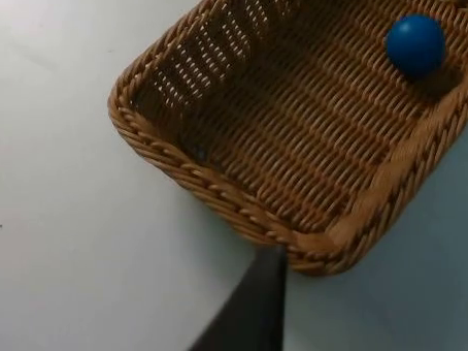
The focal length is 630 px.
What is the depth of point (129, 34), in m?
0.500
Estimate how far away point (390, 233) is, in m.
0.427
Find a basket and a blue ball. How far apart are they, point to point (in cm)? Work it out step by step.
Basket: pixel (270, 103), depth ≈ 46.9 cm
Blue ball: pixel (414, 41), depth ≈ 44.9 cm
Gap across the image ≈ 11.2 cm
Depth gap = 46.9 − 44.9 = 2.0 cm
Total distance = √(gap across the image² + depth gap²) = √(11.2² + 2.0²) = 11.4 cm
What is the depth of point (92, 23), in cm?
50.6
